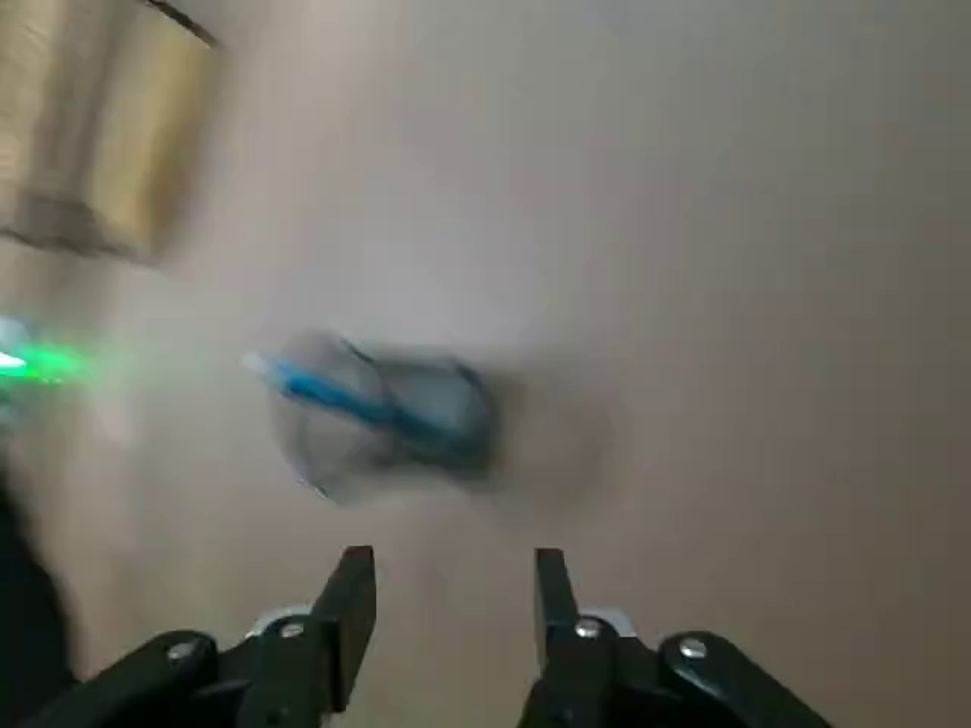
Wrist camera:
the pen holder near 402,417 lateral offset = Left: 4.7 centimeters.
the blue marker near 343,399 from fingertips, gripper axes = Left: 8.1 centimeters, up: 1.0 centimeters, forward: 20.9 centimeters.
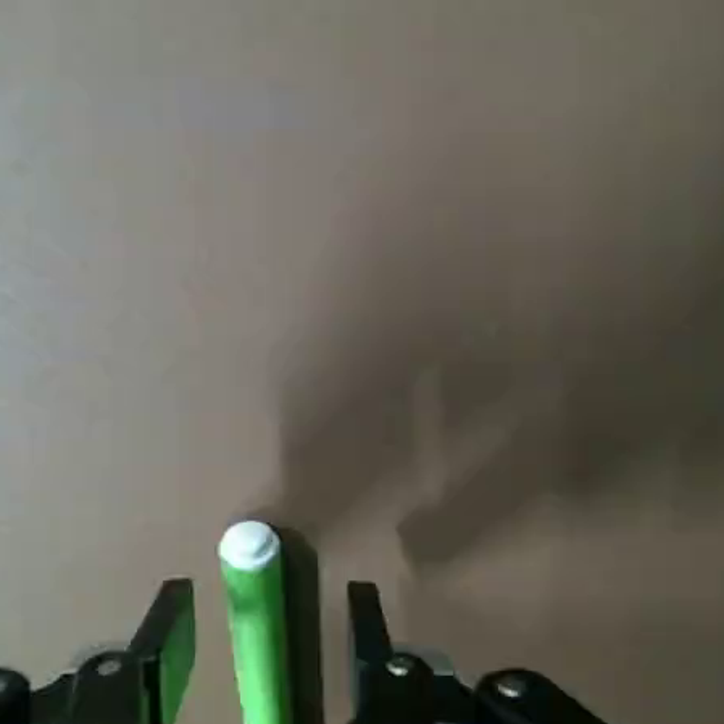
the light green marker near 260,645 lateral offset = Left: 0.4 centimeters.
